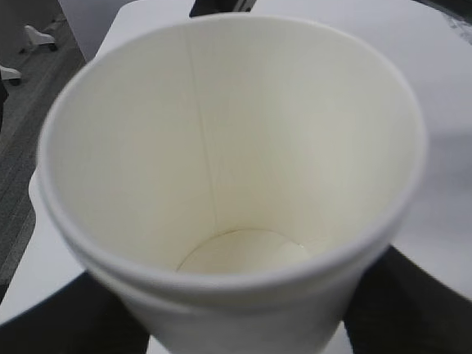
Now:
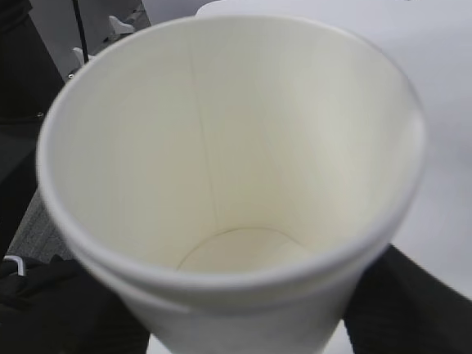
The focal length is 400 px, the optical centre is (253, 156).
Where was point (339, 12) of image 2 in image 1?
[261, 11]
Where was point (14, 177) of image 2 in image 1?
out of view
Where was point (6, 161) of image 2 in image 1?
out of view
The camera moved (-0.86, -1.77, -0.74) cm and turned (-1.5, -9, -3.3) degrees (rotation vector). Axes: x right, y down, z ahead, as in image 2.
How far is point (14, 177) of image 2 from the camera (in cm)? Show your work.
Match in image 1: out of view, so can't triangulate
Depth: about 38.8 cm
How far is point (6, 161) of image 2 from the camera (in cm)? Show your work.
Match in image 1: out of view, so can't triangulate
Depth: about 39.7 cm
